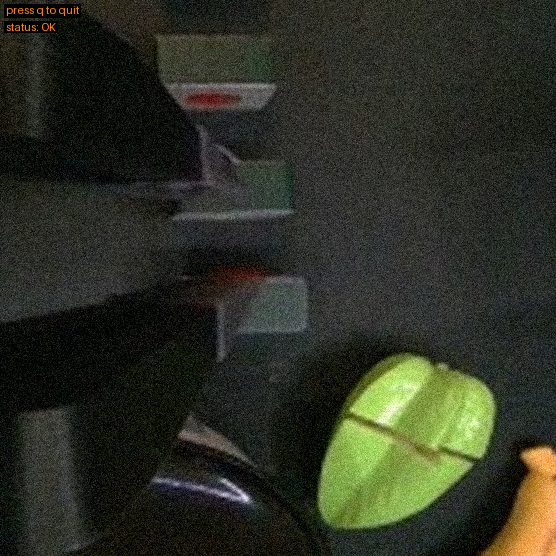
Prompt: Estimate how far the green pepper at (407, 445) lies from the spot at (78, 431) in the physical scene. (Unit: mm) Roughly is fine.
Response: 182 mm

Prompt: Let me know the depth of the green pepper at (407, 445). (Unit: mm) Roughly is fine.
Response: 241 mm

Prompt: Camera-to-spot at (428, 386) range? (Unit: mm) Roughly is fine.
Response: 247 mm

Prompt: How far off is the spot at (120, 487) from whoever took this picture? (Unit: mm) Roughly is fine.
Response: 84 mm

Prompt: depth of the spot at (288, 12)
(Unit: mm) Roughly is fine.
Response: 266 mm

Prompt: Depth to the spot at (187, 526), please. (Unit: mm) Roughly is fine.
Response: 189 mm

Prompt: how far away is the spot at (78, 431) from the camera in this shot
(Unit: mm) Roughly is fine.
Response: 77 mm

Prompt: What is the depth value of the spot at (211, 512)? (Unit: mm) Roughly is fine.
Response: 190 mm

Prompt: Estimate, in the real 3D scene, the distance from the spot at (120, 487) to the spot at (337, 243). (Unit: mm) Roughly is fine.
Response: 199 mm

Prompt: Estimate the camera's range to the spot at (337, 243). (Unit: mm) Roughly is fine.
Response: 273 mm

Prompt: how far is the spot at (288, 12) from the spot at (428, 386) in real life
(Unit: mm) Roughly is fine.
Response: 189 mm

